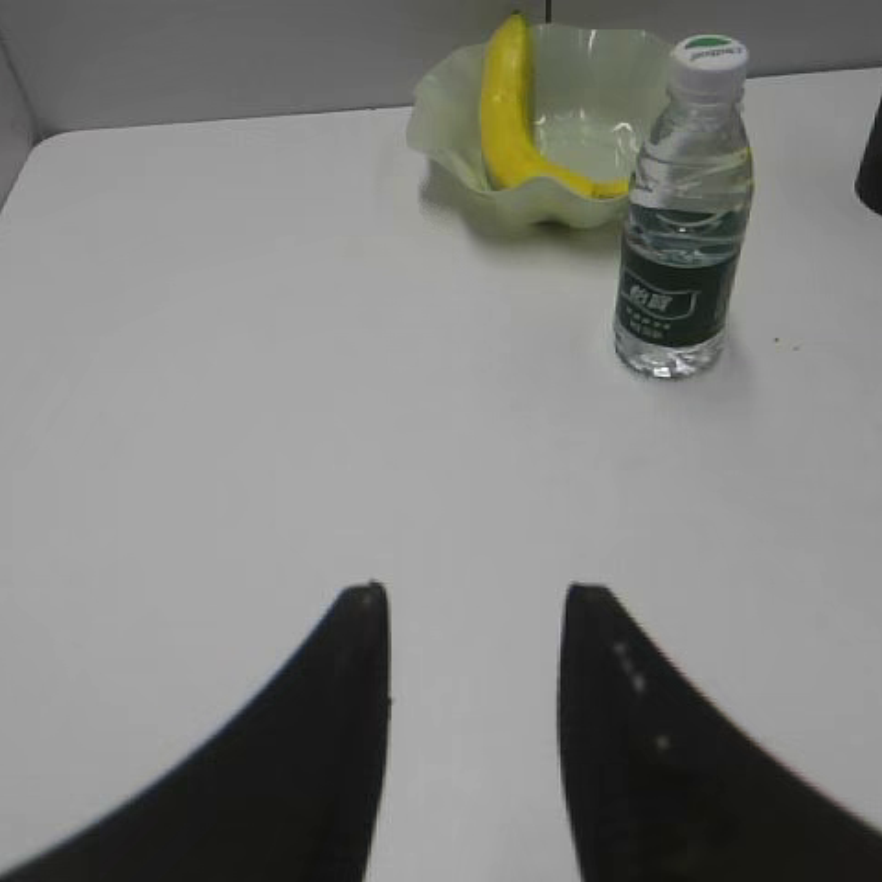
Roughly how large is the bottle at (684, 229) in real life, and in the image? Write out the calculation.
True size ≈ 16.9 cm
Endpoints: (660, 375), (716, 38)
Apparent size = √((716 - 660)² + (375 - 38)²) = 342 px
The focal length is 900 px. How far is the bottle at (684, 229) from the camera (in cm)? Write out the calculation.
Depth = focal length × true size / apparent size = 900 × 16.9 / 342 = 44.5 cm
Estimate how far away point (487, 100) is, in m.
0.602
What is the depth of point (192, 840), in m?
0.065
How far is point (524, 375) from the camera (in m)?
0.495
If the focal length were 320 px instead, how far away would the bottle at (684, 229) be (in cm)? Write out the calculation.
Depth = focal length × true size / apparent size = 320 × 16.9 / 342 = 15.8 cm
